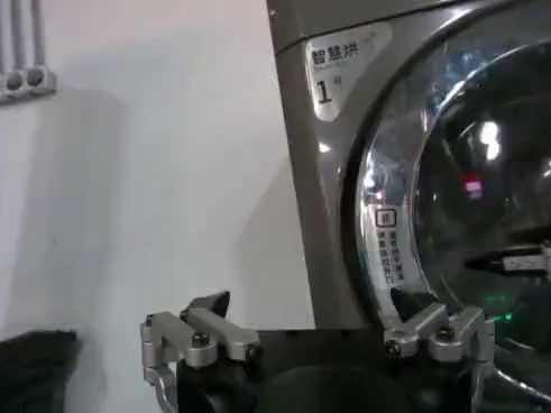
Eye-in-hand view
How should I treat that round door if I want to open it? Pull it gently by its handle or edge once the machine has stopped, and don't force it.
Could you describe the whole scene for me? A grey front-loading laundry machine with a round, shiny door stands on the right, next to a plain white surface on the left. A label with Chinese characters and the number 1 is stuck near the machine's top corner. Black and metallic gripper parts reach in from the bottom edge.
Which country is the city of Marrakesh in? Marrakesh is in Morocco.
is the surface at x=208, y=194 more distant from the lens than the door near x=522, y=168 Yes.
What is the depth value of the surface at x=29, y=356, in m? 1.18 m.
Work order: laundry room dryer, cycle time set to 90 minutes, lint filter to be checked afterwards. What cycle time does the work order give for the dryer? The work order gives a cycle time of 90 minutes.
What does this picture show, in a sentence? It shows a gripper in front of a grey front-loading laundry machine with a round glass door, beside a white surface.
